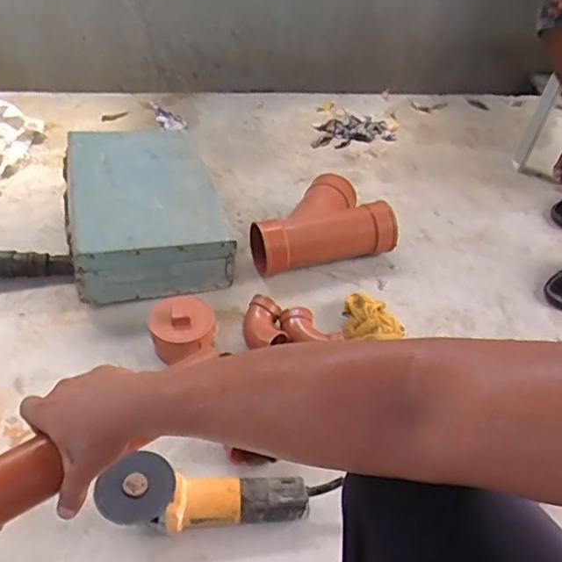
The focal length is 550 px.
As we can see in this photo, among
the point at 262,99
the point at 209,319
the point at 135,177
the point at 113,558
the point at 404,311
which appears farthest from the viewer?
the point at 262,99

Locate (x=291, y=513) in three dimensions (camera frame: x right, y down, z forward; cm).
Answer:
(1.5, 30.7, 73.1)

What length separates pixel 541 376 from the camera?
30.6cm

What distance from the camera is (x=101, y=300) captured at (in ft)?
3.38

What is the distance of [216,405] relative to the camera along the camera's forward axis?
1.326ft

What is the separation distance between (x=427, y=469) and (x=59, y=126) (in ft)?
5.04

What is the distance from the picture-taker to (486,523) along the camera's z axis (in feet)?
1.12

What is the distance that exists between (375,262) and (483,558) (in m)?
0.82

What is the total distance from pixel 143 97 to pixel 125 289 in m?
0.86

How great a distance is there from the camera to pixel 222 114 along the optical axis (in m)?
1.57

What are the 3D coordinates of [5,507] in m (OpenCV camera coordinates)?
(-0.238, 0.195, 0.479)

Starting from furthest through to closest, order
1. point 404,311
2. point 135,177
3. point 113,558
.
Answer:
point 135,177, point 404,311, point 113,558

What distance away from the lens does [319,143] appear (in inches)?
58.36

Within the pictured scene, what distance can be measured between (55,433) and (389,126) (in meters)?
1.19

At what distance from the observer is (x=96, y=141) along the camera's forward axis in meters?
1.24

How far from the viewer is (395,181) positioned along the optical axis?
133.7cm

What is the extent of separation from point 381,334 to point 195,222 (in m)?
0.41

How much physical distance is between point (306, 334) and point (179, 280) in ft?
0.88

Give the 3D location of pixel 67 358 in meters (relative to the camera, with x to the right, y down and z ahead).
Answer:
(-0.371, 0.135, 0.961)

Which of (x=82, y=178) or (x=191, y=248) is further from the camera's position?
(x=82, y=178)

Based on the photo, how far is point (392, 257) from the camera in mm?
1130

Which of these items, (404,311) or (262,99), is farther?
(262,99)

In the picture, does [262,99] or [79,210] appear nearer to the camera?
[79,210]
